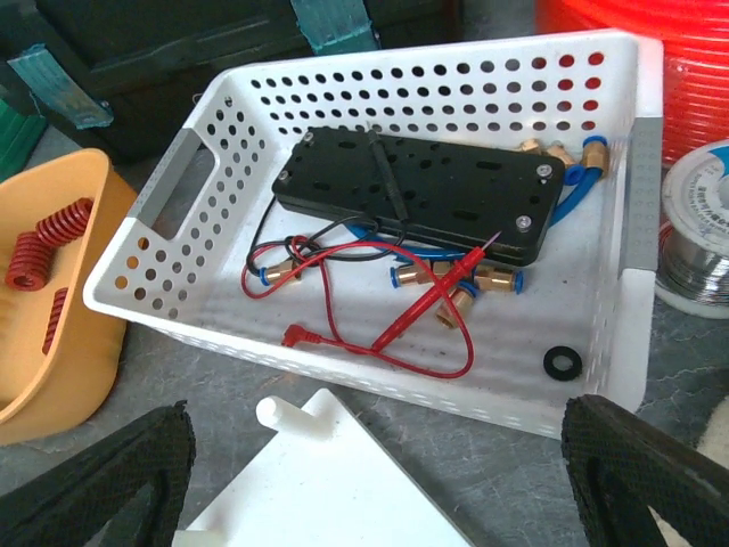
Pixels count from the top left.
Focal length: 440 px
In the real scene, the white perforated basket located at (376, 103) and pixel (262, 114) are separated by 10.4 centimeters, point to point.
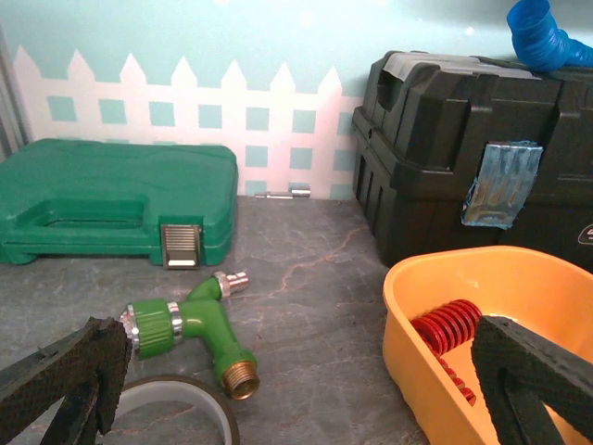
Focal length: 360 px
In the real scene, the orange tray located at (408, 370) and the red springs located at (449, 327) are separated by 6.9 centimeters, point to point.
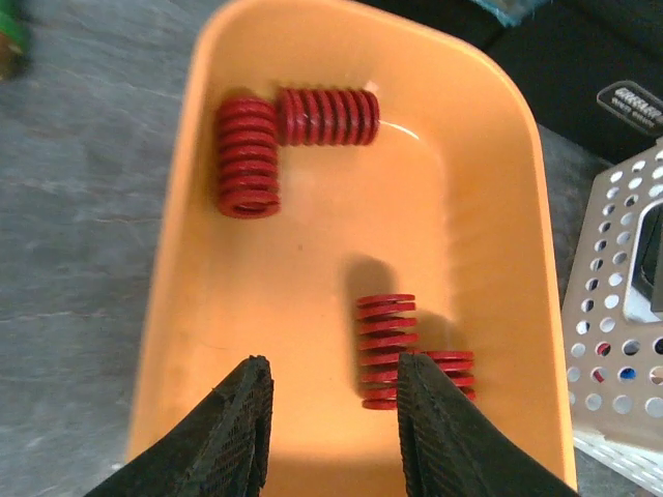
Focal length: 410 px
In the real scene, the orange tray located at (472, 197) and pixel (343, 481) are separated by 16.6 centimeters, point to point.
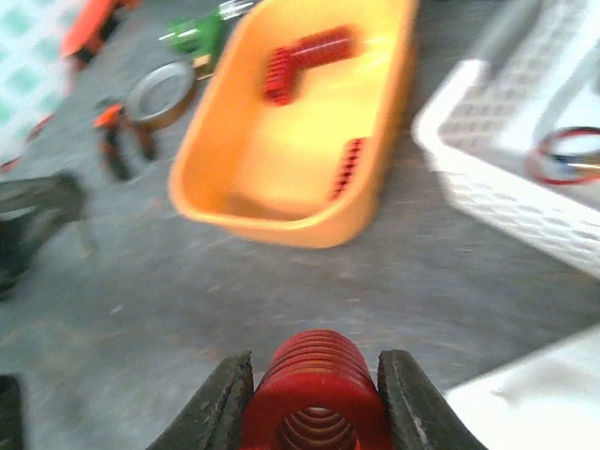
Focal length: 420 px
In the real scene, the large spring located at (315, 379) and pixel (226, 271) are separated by 27.8 centimeters, point to point.
